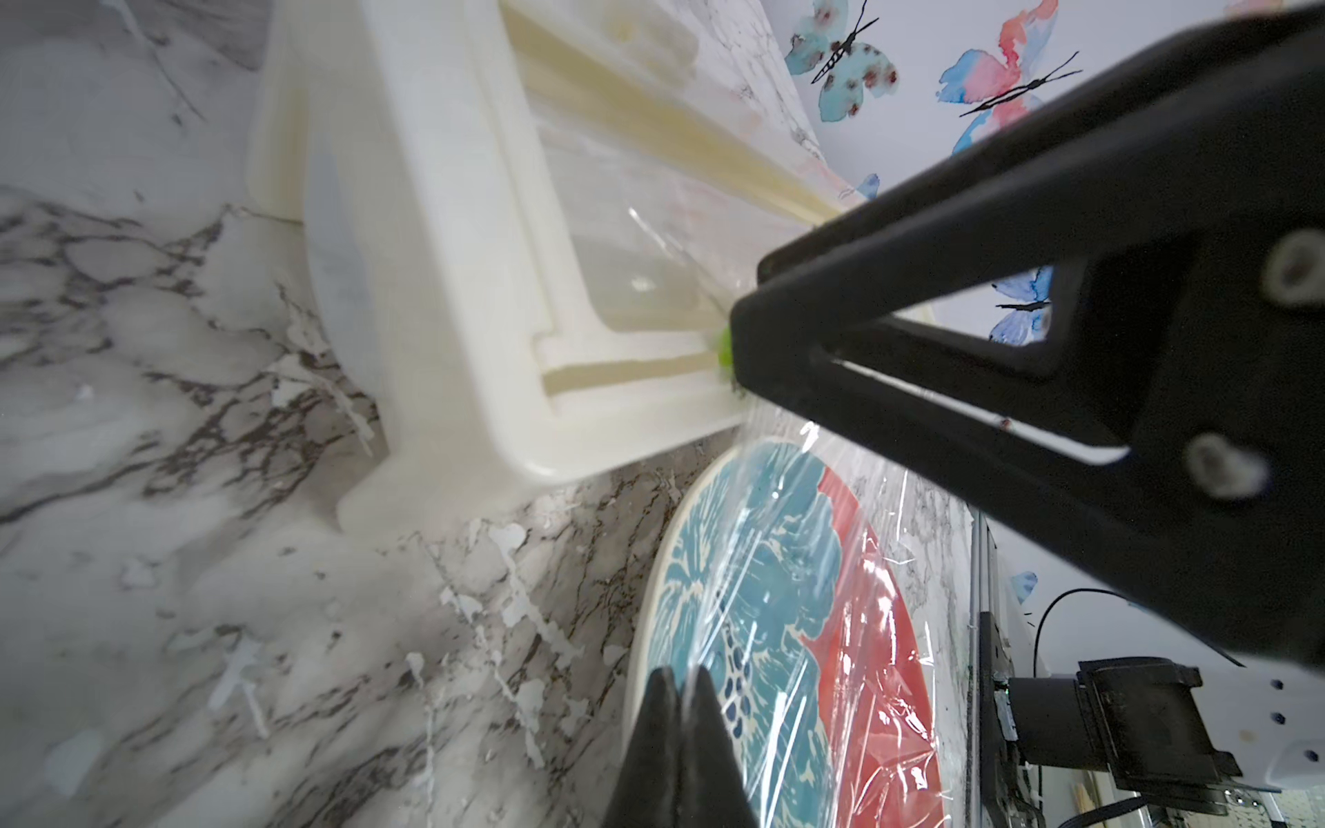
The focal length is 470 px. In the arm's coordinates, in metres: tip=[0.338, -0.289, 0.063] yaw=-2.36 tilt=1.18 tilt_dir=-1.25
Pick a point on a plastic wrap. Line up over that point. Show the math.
Plastic wrap: pixel (789, 556)
Where the gripper would land: (534, 687)
Offset right in the picture: about 0.108 m
Offset up in the picture: about 0.048 m
Picture right, in the arm's axes = (cos(yaw), sin(yaw)) = (cos(-2.36), sin(-2.36)) = (-0.710, -0.704)
Picture up, in the arm's axes = (-sin(yaw), cos(yaw)) = (0.704, -0.710)
Move = offset right * picture right + offset up * picture up = 0.108 * (-0.710, -0.704) + 0.048 * (0.704, -0.710) = (-0.043, -0.110) m
New position = tip + move = (0.338, -0.289) + (-0.043, -0.110) = (0.295, -0.399) m
Length of the move = sqrt((-0.043)^2 + (-0.110)^2) = 0.118 m
Lined up already (within 0.02 m)? 0.118 >= 0.02, so no
